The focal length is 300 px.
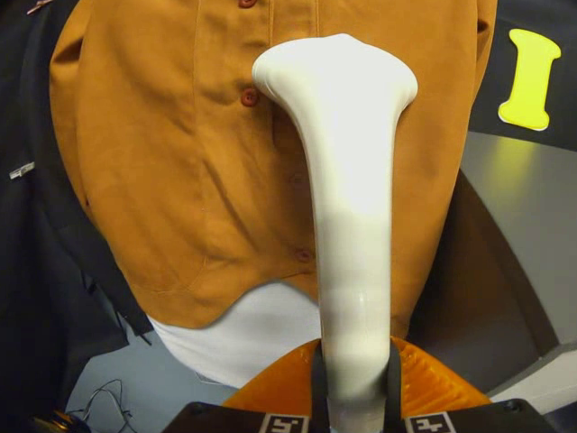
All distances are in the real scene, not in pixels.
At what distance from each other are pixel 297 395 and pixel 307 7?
0.254 meters

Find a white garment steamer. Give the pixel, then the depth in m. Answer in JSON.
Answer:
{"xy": [348, 187], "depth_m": 0.121}

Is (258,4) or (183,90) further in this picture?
(183,90)

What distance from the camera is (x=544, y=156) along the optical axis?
0.776 ft

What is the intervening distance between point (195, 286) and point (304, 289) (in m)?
0.118

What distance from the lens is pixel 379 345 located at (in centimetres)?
10.8

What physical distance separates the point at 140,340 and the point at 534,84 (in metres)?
1.964

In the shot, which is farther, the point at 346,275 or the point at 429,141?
the point at 429,141

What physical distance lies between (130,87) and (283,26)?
0.141 meters

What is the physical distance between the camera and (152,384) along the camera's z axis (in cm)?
106.5

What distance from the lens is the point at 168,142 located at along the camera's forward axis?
0.778 feet

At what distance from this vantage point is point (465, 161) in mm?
217

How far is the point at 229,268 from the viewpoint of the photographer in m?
0.285

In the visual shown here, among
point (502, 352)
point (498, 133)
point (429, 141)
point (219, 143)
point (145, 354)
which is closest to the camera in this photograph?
point (502, 352)

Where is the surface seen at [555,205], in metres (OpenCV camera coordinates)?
(0.189, -0.010, 0.147)

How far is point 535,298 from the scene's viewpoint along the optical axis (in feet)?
0.291

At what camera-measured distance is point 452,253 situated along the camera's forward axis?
0.670 ft

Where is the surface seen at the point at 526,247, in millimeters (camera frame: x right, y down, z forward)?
(119, 19, 114)

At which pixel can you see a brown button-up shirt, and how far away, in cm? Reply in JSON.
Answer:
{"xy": [163, 124], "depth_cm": 22.7}
